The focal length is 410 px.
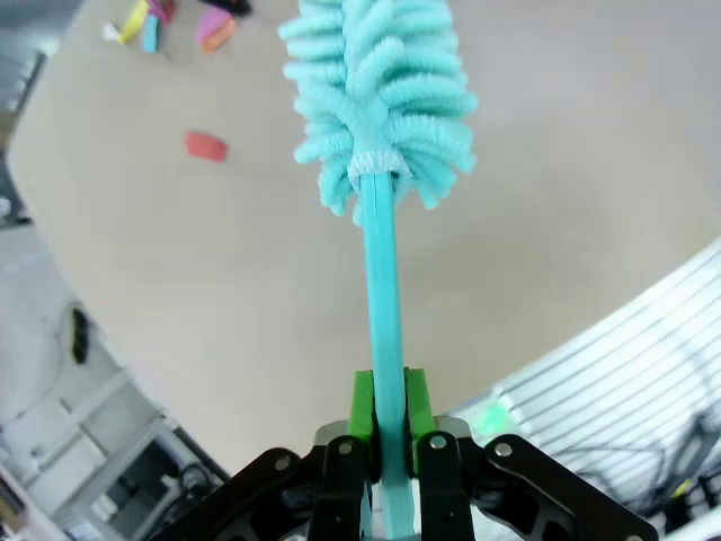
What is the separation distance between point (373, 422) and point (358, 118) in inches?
3.50

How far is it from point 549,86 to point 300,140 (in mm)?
202

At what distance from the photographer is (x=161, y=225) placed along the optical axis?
1.243 ft

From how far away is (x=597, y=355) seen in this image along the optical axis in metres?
0.468

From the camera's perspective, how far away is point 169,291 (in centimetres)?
40.4

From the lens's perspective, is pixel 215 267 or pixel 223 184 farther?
pixel 215 267

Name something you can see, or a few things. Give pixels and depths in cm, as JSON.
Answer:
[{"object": "duster", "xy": [379, 91], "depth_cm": 11.0}]

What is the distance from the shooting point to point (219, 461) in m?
0.489

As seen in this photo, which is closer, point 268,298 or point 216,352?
point 268,298

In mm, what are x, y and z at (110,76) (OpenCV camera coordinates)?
(-267, -213, 334)

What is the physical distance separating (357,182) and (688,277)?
0.506 meters

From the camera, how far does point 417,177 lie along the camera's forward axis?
0.124 metres

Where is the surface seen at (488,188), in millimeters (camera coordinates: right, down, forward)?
(95, -69, 300)

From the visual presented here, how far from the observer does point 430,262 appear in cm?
33.1

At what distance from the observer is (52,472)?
2.122 metres

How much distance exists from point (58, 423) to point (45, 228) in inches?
107.81

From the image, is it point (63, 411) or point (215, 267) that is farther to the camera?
point (63, 411)

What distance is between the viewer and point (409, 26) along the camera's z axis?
0.354 ft
